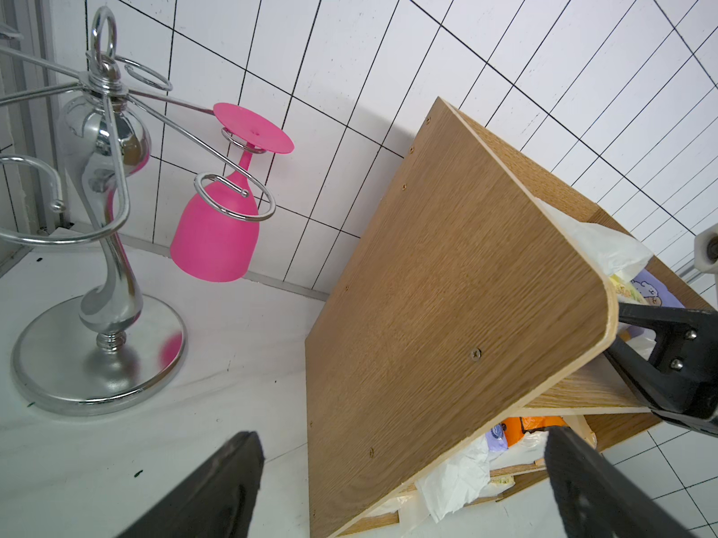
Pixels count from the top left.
> what depth is the point at (186, 192) at
(in cm) A rough figure will do.
Roughly 50 cm
> does the point at (508, 295) sit closer to the lens than the point at (119, 278) does
True or false?
True
> Find how much deeper the point at (620, 47) is than the point at (188, 490) in this image. (in cm) A rough figure will do.
Roughly 31 cm
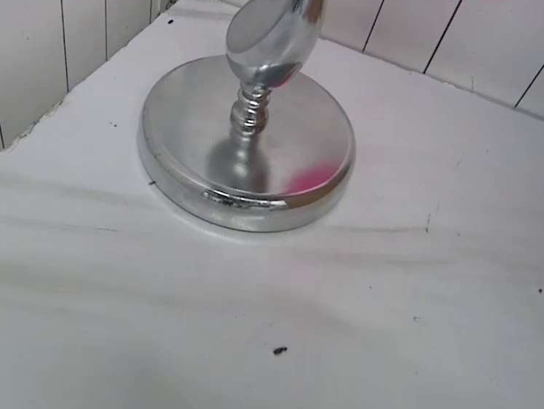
> what depth is the point at (522, 351) at
(in cm) A rough figure will do.
Roughly 30 cm
> does the point at (373, 118) sit closer to the lens than the point at (64, 270) does
True or false?
False
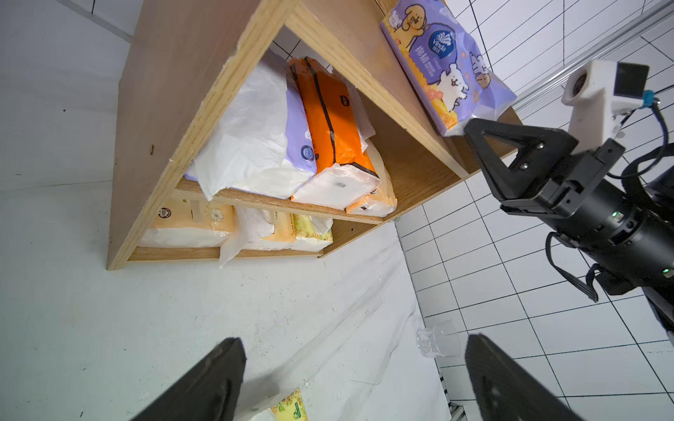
> what depth is the point at (99, 264) at
(in cm) A rough figure will do.
Roughly 25 cm
> does the point at (68, 201) sit closer to the lens than the point at (285, 97) does
True or false?
False
